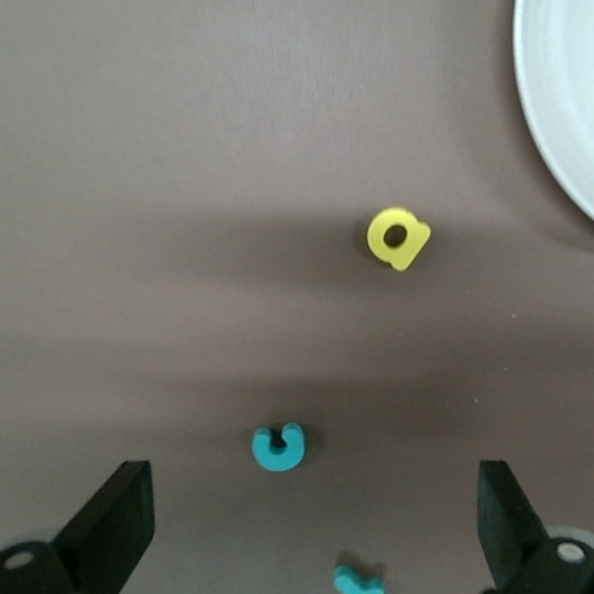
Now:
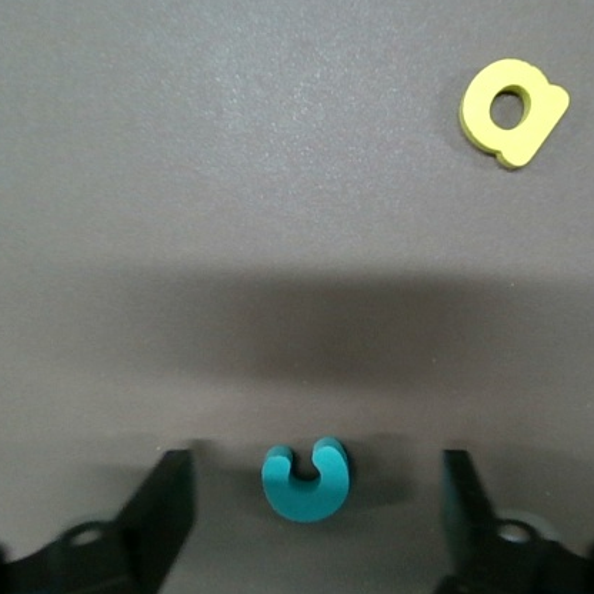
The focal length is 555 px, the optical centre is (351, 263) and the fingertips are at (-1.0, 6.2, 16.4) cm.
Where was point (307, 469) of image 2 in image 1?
[279, 441]
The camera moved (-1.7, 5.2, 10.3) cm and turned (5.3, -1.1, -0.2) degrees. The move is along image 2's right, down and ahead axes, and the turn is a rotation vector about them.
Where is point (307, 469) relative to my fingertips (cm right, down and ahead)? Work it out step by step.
Match in image 1: (279, 441)
Lens distortion: small
Corrected for the turn = (279, 441) rotated by (-5.3, 1.1, 0.2) degrees = (287, 499)
Disparity in y = 499 - 469 = 30 px
Pixels from centre = 499 - 263 = 236 px
Depth = (focal length * move down - pixels from centre * move ahead) / disparity = (555 * 5.2 - 236 * 10.3) / 30 = (2886 - 2430.8) / 30 = 455.2 / 30 = 15.2 cm
Right of the camera = (x - centre x) * depth / focal length = (307 - 351) * 15.2 / 555 = -1.2 cm
Down from the camera = (y - centre y) * depth / focal length = (469 - 263) * 15.2 / 555 = 5.6 cm
Offset = (right, down, depth) - fingertips = (-1.2, 5.6, 15.2) - (-1.0, 6.2, 16.4) = (-0.2, -0.6, -1.2) cm
Between the fingers? yes
